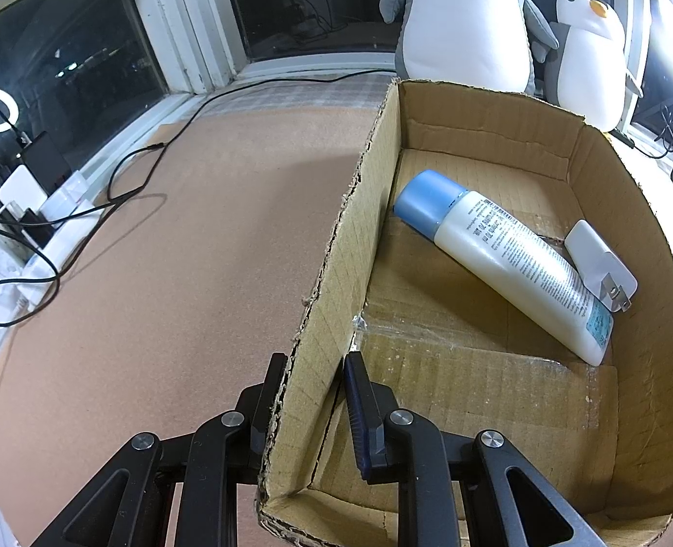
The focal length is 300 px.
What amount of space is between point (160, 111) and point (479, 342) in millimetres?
526

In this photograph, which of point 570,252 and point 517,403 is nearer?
point 517,403

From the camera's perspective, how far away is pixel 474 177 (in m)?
0.201

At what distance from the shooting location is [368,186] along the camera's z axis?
13.2cm

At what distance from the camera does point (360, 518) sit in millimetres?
86

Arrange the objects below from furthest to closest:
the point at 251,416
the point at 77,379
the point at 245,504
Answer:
the point at 77,379 > the point at 245,504 > the point at 251,416

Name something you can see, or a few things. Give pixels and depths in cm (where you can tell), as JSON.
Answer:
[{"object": "blue cap", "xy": [429, 204], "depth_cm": 15.0}, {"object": "white plug adapter", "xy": [600, 268]}]

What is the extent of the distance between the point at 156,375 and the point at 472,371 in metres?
0.167

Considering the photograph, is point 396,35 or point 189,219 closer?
point 189,219

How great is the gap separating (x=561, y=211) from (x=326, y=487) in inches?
9.06

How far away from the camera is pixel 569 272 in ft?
0.393

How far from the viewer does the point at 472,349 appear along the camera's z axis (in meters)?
0.129

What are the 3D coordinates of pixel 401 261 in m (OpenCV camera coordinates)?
(0.036, -0.007, 0.164)

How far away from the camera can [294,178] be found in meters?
0.228

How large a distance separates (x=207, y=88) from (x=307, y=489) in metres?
0.576

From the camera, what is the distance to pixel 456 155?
0.220 metres

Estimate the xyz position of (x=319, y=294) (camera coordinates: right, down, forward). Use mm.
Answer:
(-5, 6, 88)

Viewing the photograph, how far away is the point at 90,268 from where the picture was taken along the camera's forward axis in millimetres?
200
